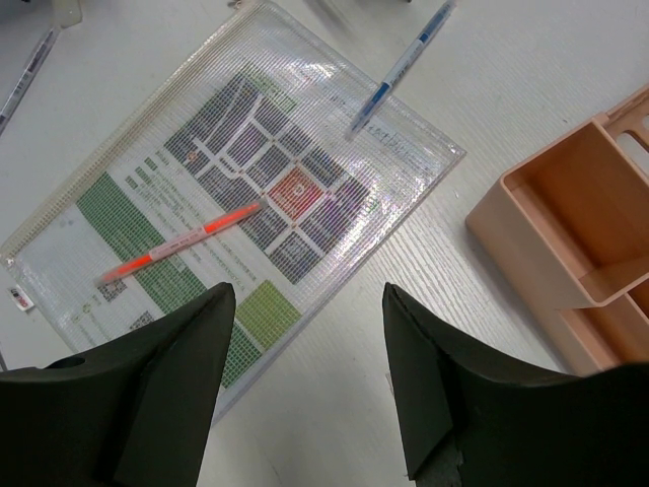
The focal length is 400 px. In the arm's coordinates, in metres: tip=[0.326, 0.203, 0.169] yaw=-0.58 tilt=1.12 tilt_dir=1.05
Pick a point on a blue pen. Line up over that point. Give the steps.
Blue pen: pixel (431, 29)
Where the gripper would land: (338, 317)
Error right in the image ≈ 0.079 m
Error up in the image ≈ 0.237 m
Image right, in the arm's axes = (cos(yaw), sin(yaw)) = (cos(-0.58), sin(-0.58)) = (0.836, -0.548)
Image up, in the arm's axes = (-sin(yaw), cos(yaw)) = (0.548, 0.836)
Move = error right · image right + error up · image up = 0.079 · (0.836, -0.548) + 0.237 · (0.548, 0.836) = (0.196, 0.155) m
Target = tip + move = (0.326, 0.203) + (0.196, 0.155) = (0.522, 0.358) m
Distance to move = √(0.196² + 0.155²) = 0.250 m
Lined up already (within 0.02 m)? 0.250 ≥ 0.02, so no
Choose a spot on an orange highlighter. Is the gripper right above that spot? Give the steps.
Orange highlighter: pixel (199, 233)
Where the gripper would land: (338, 317)
Error right in the image ≈ -0.109 m
Error up in the image ≈ 0.064 m
Image right, in the arm's axes = (cos(yaw), sin(yaw)) = (cos(-0.58), sin(-0.58)) = (0.836, -0.548)
Image up, in the arm's axes = (-sin(yaw), cos(yaw)) = (0.548, 0.836)
Move = error right · image right + error up · image up = -0.109 · (0.836, -0.548) + 0.064 · (0.548, 0.836) = (-0.056, 0.113) m
Target = tip + move = (0.326, 0.203) + (-0.056, 0.113) = (0.270, 0.316) m
Distance to move = √((-0.056)² + 0.113²) = 0.126 m
Lined up (within 0.02 m)? 0.126 ≥ 0.02, so no
